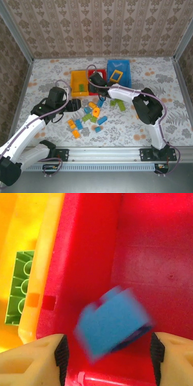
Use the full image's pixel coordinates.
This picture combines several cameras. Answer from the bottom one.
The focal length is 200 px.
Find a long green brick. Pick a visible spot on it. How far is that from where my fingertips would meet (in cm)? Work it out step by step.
Where the fingertips would meet: pixel (109, 342), depth ≈ 9.3 cm
Long green brick: pixel (19, 287), depth ≈ 16.9 cm
Forward = object depth − fingertip depth = 16.9 − 9.3 = 7.6 cm
Right of the fingertips ≈ -7.6 cm
Down from the fingertips ≈ -1.8 cm
Straight-line distance = √(forward² + right² + down²) = √(7.6² + (-7.6)² + (-1.8)²) = 10.9 cm
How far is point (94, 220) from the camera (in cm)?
12.8
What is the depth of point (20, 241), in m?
0.20
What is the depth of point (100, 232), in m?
0.14
